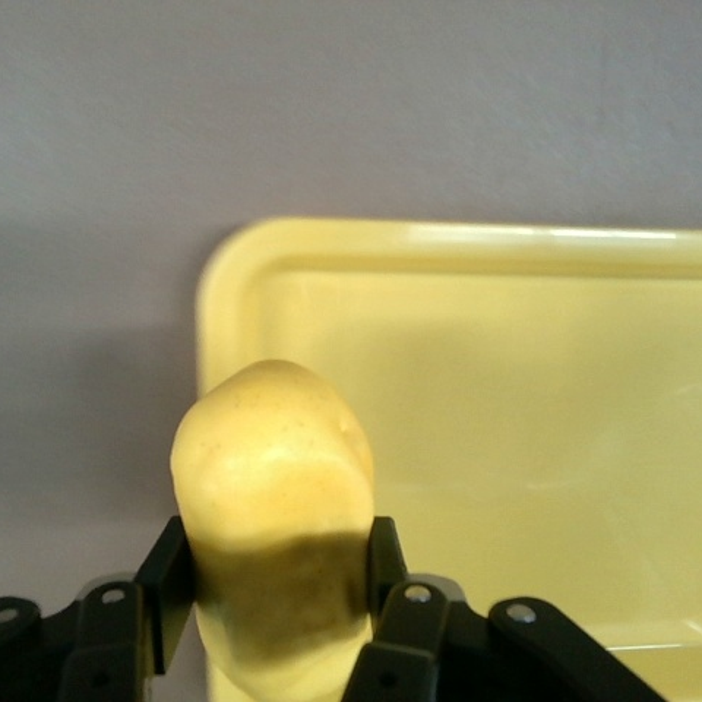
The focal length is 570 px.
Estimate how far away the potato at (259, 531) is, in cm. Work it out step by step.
Physical size ≈ 4.4 cm
Edges: (188, 534), (369, 528)
Apparent size = √((369 − 188)² + (534 − 528)²) = 181 px
Depth = focal length × physical size / apparent size = 570 × 4.4 / 181 = 13.9 cm
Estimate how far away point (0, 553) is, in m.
0.284
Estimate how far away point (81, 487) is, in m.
0.278
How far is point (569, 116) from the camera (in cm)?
24.6
